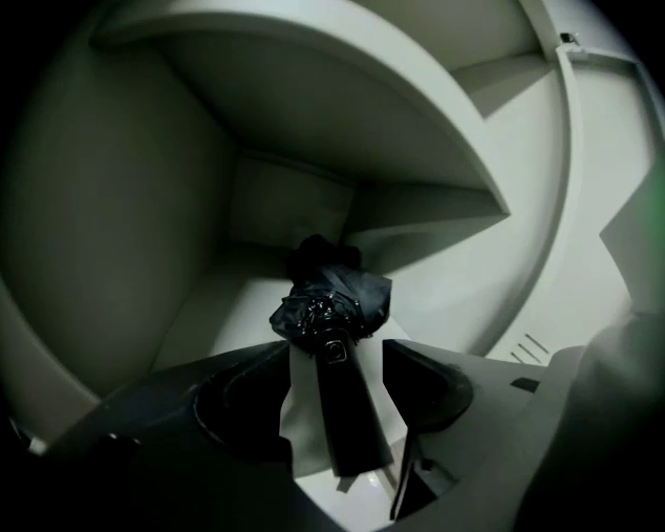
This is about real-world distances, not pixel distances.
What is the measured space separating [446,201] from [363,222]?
19.0 cm

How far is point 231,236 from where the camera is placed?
1.151 feet

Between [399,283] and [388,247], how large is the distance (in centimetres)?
6.7

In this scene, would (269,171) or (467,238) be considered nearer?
(467,238)

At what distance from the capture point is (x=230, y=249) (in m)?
0.31

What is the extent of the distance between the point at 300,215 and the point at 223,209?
18.1 centimetres

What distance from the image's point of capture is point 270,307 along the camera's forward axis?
0.19m

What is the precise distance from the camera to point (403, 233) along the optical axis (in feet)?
0.76

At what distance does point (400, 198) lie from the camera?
243 mm

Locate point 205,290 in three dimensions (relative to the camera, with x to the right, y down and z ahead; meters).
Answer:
(-0.167, 0.032, 0.175)

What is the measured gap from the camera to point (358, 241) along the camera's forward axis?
1.156 feet

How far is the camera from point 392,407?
0.12 m

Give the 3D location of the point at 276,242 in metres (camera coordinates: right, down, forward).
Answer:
(-0.147, -0.060, 0.400)

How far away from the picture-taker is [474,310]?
0.13 metres

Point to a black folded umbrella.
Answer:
(335, 304)

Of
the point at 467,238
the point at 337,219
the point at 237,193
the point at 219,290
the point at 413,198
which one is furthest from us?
the point at 337,219

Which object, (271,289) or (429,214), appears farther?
(271,289)

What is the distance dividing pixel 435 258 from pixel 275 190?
0.36 m
